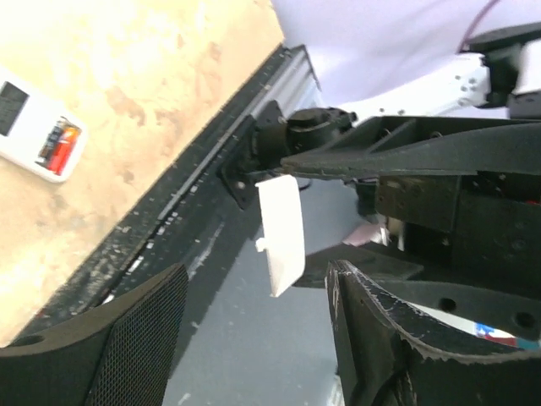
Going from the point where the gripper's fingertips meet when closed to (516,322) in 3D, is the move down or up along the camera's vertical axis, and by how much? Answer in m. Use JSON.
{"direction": "down", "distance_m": 0.030}

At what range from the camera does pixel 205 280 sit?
424 millimetres

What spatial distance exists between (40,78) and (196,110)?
18.1 centimetres

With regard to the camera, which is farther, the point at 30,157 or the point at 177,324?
the point at 30,157

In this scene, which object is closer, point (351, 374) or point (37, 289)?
point (351, 374)

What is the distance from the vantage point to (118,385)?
7.8 cm

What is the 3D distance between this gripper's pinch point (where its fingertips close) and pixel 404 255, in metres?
0.092

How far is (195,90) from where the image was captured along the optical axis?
1.467 feet

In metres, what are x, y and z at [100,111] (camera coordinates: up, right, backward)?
(0.083, -0.155, -0.335)

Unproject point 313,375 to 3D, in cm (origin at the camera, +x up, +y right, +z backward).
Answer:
(-30.8, 7.6, -63.8)

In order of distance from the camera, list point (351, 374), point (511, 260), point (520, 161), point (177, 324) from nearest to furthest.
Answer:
point (351, 374) → point (177, 324) → point (520, 161) → point (511, 260)

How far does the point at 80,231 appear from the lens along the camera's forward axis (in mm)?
310

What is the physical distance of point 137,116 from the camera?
369mm

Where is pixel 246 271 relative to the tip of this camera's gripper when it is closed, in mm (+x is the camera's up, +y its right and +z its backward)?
(-68, -29, -346)

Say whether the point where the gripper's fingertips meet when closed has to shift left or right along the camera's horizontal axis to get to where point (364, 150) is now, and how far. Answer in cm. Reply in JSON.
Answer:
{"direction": "right", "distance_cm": 5.0}

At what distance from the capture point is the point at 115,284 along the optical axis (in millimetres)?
333

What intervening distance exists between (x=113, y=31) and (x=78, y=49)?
4.8 centimetres

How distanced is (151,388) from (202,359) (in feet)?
1.101

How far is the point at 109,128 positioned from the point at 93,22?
9.6 centimetres

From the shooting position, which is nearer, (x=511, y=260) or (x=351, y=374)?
(x=351, y=374)

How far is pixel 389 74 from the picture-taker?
69.5 centimetres

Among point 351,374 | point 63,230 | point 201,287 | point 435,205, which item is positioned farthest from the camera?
point 201,287

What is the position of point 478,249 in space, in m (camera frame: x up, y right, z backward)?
(-0.024, 0.107, -0.181)

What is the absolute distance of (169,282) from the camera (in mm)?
118

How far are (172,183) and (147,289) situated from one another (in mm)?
309

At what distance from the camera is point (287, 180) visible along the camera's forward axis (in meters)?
0.156

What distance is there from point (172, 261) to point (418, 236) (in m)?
0.263
